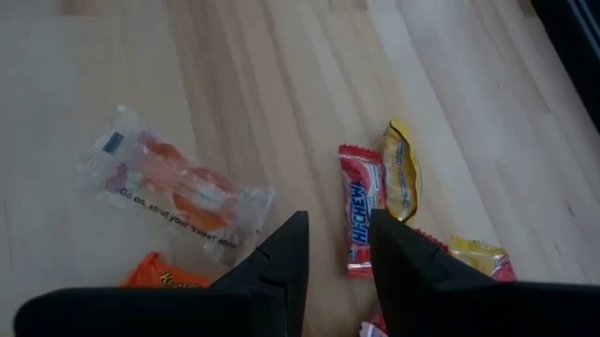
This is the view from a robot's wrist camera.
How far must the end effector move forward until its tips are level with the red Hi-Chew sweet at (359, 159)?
Around 4.4 centimetres to go.
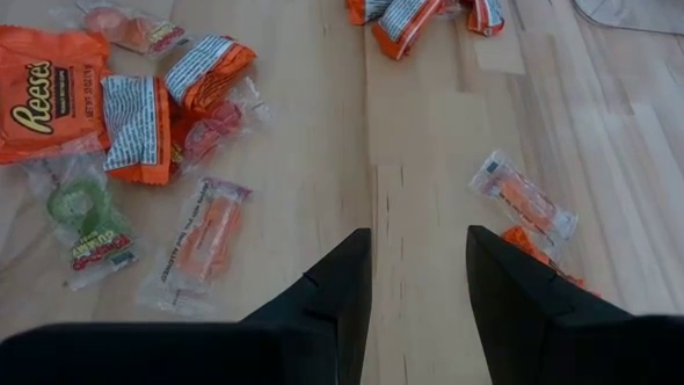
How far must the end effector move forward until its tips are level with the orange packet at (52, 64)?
Around 12.4 centimetres to go.
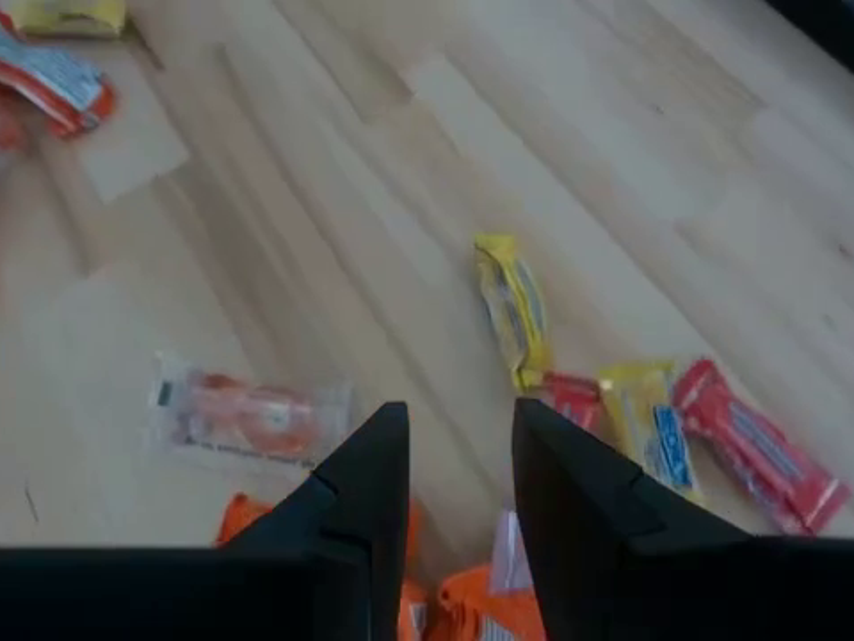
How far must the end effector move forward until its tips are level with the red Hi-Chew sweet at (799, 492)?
Around 5.8 centimetres to go.
